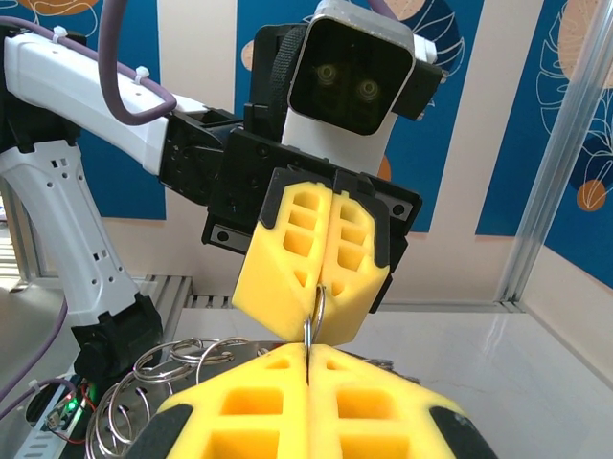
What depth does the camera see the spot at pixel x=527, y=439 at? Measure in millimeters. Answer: The camera is separated from the spot at pixel x=527, y=439 by 498 mm.
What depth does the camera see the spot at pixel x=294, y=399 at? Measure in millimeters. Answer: The camera is separated from the spot at pixel x=294, y=399 by 67 mm.
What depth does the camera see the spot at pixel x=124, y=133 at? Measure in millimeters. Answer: The camera is separated from the spot at pixel x=124, y=133 by 296 mm.
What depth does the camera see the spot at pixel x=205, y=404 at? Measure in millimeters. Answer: The camera is separated from the spot at pixel x=205, y=404 by 64 mm.
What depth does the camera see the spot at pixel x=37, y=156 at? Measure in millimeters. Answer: The camera is separated from the spot at pixel x=37, y=156 by 362 mm.
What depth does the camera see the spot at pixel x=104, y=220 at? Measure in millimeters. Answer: The camera is separated from the spot at pixel x=104, y=220 by 710 mm.
